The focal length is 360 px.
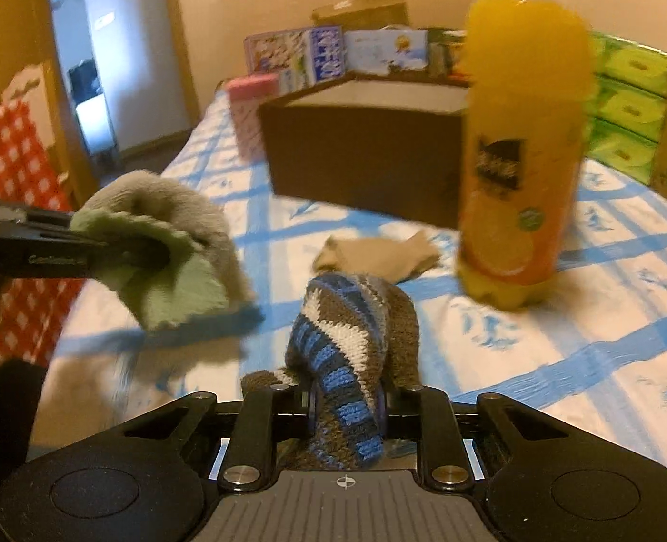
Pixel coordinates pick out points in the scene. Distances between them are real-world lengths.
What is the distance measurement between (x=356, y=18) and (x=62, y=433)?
170.8 centimetres

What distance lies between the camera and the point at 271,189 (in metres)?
0.44

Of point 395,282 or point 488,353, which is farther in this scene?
point 395,282

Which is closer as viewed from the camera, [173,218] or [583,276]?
[173,218]

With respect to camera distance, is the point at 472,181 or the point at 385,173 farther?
the point at 385,173

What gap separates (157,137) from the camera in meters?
2.69

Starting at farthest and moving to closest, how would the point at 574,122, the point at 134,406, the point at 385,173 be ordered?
the point at 385,173, the point at 134,406, the point at 574,122

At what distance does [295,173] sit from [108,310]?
25.1 cm

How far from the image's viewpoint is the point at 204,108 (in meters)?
1.68

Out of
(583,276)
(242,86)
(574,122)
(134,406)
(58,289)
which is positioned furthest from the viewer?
(58,289)

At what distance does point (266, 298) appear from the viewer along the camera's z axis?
28.7 centimetres

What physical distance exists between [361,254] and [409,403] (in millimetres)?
200

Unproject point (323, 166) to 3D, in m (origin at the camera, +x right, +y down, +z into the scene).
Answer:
(-0.011, -0.112, 0.374)

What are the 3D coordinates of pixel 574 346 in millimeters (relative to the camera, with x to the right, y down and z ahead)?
(174, 53, 210)

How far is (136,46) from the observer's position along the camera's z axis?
2.16m

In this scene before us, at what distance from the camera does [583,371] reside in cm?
19.2

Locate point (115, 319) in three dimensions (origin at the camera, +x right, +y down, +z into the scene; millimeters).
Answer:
(-201, 42, 283)

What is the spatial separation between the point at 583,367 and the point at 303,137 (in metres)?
0.34

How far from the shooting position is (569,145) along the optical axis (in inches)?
6.84

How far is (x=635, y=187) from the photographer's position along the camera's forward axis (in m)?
0.41

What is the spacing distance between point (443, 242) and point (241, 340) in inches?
8.04

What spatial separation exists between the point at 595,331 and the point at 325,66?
3.270ft

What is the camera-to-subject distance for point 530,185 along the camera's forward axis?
0.632ft
